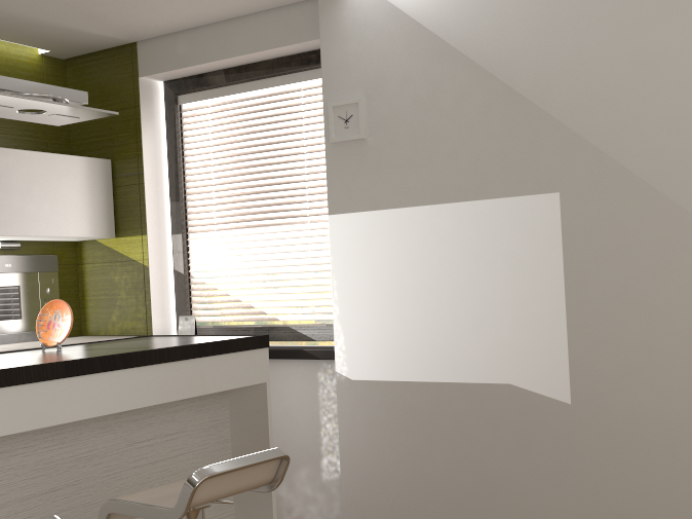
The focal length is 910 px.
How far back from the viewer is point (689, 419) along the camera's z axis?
3.36m

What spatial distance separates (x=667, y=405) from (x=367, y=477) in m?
1.39

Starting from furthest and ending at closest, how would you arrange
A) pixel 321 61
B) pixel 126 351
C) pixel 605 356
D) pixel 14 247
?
pixel 14 247, pixel 321 61, pixel 605 356, pixel 126 351

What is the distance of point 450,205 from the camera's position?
3.88 m

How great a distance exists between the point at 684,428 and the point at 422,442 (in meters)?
1.11

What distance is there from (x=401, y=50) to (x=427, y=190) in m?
0.62

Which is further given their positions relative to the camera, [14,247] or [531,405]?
[14,247]

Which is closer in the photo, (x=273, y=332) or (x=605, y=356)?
(x=605, y=356)

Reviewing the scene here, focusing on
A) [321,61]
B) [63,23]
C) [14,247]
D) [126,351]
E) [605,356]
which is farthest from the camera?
[14,247]

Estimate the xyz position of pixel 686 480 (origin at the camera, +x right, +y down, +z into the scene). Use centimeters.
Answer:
(127, 83, 337)

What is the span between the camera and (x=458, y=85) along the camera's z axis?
385 centimetres

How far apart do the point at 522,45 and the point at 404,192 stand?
78cm

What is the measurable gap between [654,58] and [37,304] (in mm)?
3379

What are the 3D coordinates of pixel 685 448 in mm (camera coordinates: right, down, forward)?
(1268, 706, 3369)

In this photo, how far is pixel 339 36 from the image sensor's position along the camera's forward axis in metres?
4.16

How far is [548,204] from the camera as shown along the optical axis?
3647mm

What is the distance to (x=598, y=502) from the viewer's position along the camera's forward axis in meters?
3.54

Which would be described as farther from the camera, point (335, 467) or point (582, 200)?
point (335, 467)

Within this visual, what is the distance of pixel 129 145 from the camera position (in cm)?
501

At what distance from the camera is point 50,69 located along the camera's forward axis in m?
5.18

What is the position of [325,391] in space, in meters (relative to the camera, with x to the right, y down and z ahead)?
(-0.10, 0.63, 4.36)

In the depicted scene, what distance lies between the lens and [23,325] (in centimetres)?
489

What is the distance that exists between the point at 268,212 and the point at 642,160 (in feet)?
6.57
